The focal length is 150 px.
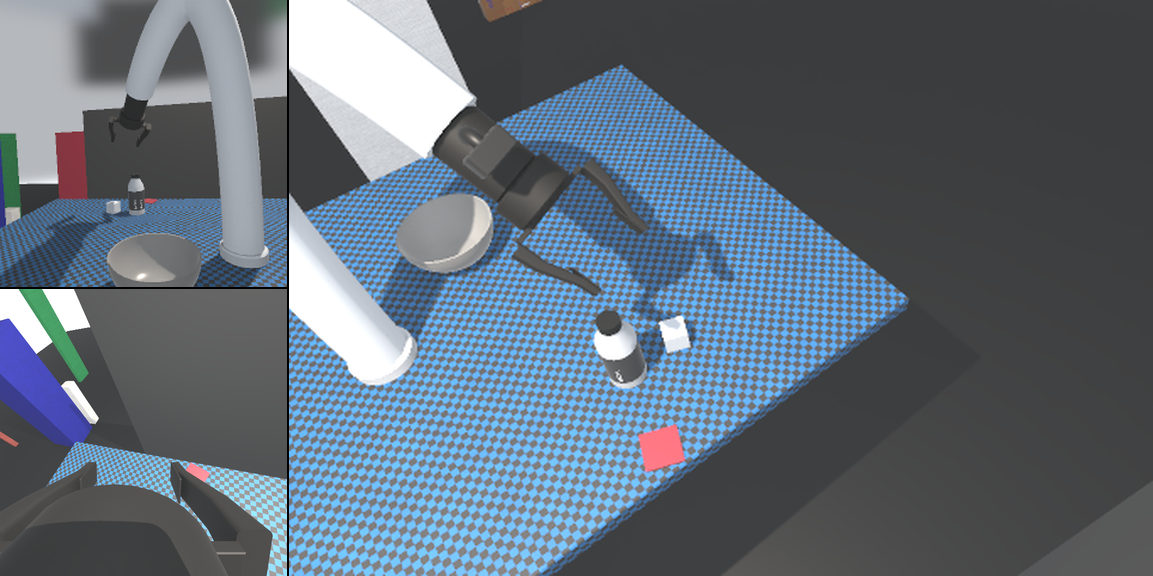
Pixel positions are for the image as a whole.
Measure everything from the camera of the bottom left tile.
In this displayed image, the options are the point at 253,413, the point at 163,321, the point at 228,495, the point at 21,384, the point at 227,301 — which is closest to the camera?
the point at 228,495

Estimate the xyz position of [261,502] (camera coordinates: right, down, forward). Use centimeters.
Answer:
(24.0, 14.3, 30.3)

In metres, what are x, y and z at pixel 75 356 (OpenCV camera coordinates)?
(-1.086, -1.209, 2.394)

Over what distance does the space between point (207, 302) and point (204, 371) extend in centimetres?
20.1

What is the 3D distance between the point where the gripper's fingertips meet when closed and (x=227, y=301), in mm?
497

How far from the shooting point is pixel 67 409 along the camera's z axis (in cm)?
144.2

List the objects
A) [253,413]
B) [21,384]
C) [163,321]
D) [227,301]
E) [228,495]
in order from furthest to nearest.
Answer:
[21,384]
[253,413]
[163,321]
[227,301]
[228,495]

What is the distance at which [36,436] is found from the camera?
193.8 centimetres

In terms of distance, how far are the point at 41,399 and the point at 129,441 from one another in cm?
83.6

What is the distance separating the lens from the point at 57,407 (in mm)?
1339

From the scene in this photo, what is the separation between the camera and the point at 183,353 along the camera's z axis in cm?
52.2

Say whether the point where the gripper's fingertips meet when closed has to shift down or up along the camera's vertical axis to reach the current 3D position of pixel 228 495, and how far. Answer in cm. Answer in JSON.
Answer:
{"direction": "down", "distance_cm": 9.6}

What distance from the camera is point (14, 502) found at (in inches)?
55.58

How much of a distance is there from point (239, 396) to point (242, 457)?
1.550ft

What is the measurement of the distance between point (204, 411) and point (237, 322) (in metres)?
0.355

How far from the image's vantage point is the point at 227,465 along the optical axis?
1011 millimetres

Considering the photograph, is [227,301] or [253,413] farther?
[253,413]

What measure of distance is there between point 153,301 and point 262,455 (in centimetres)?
89.7

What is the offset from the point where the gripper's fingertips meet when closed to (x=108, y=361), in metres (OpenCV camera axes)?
(-0.141, -0.346, 0.488)

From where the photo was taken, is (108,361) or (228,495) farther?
(108,361)

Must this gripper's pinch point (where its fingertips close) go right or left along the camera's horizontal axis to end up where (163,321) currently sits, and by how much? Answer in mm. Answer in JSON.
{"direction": "right", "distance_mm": 71}

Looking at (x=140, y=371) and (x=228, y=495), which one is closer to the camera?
(x=228, y=495)

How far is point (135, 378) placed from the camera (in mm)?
674

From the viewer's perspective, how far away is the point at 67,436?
147.2cm

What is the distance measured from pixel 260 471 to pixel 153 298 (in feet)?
3.574

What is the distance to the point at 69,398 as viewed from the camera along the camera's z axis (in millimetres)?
1443

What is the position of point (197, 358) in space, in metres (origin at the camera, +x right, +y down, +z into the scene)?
(0.186, -0.257, 0.521)
